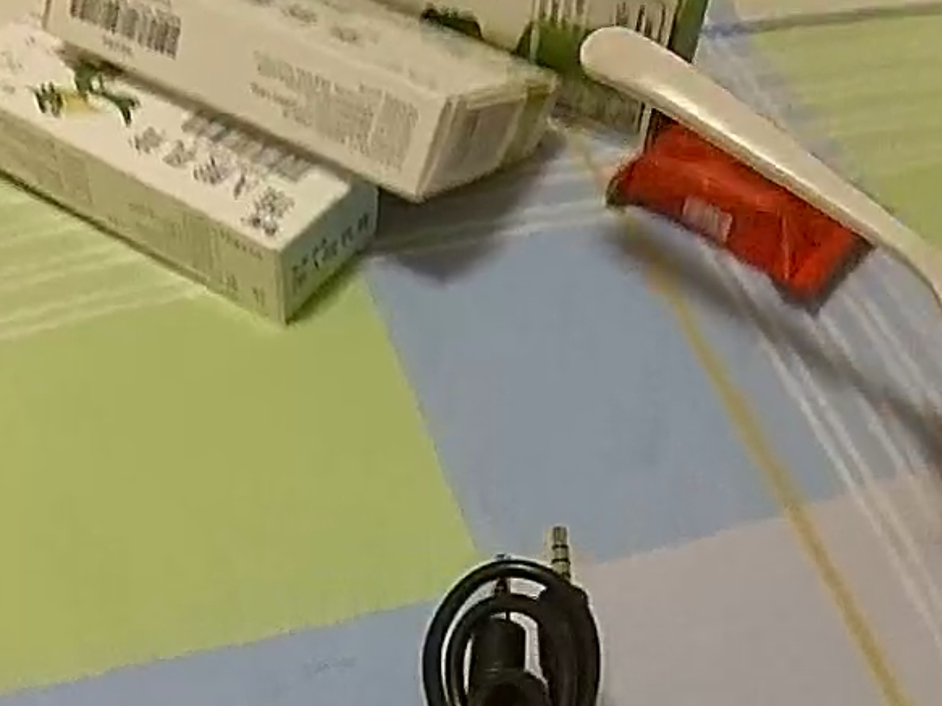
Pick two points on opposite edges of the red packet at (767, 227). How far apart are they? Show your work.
Actual span ≈ 6.0 cm
Endpoints: (636, 159), (843, 267)
Span in the image = √((843 − 636)² + (267 − 159)²) = 233 px
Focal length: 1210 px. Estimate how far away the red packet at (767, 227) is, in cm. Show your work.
Depth = focal length × actual span / span in the image = 1210 × 6.0 / 233 = 31.2 cm
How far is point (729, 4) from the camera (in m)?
0.37
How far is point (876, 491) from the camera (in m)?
0.27
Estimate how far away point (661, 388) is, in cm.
27.9
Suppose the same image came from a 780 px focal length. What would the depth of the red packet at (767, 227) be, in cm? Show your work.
Depth = focal length × actual span / span in the image = 780 × 6.0 / 233 = 20.1 cm
